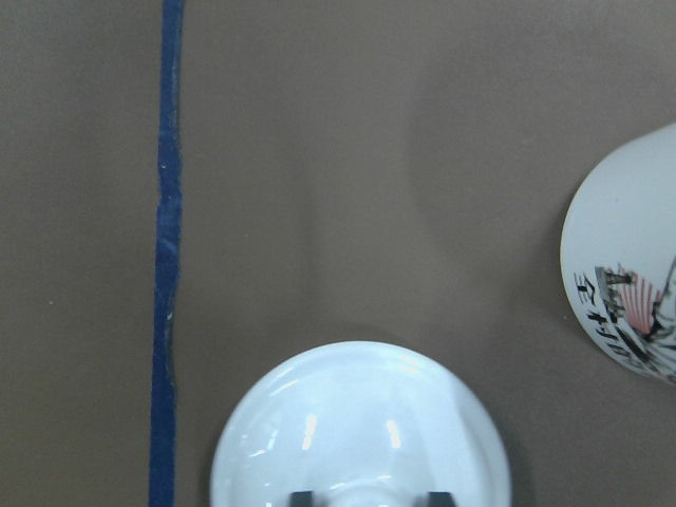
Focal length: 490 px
(1) Looking at this photo, what's the depth of the spot at pixel x=589, y=22?
A) 131mm B) 294mm C) 196mm
Solution: C
(2) Which is more close to camera, the spot at pixel x=12, y=447 or the spot at pixel x=621, y=266?
A) the spot at pixel x=621, y=266 B) the spot at pixel x=12, y=447
Solution: A
(3) What depth would a depth sensor at the camera report for the lid at x=359, y=421?
A) 179mm B) 295mm
Solution: A
(4) How far back from the lens is the spot at pixel x=549, y=398?
A) 192mm B) 118mm
Solution: A
(5) What's the 3D distance the lid at x=359, y=421 to the spot at pixel x=37, y=349?
A) 177mm B) 126mm C) 90mm
Solution: B
